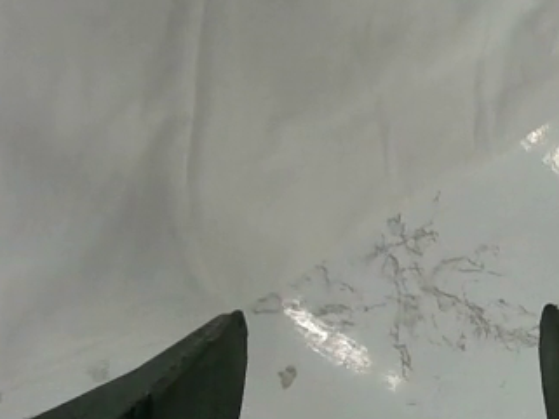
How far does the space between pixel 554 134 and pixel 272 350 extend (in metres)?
0.159

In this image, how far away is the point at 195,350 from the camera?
12.0cm

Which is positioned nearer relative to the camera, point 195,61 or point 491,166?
point 195,61

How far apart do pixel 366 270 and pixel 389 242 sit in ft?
0.052

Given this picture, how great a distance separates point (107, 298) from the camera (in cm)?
29.0

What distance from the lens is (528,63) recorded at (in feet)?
0.946

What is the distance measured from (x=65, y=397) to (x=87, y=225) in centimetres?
7.4

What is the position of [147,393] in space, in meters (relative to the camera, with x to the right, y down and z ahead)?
(-0.018, 0.026, 0.099)

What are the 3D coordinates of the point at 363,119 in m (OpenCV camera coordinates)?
(0.035, -0.038, 0.286)

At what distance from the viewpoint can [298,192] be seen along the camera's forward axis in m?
0.289

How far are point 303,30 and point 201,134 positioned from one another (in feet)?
0.191

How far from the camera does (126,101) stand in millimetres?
277

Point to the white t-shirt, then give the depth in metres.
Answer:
(162, 46), 0.274 metres

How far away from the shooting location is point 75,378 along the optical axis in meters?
0.296

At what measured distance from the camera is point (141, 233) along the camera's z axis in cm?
28.7

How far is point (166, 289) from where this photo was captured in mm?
292
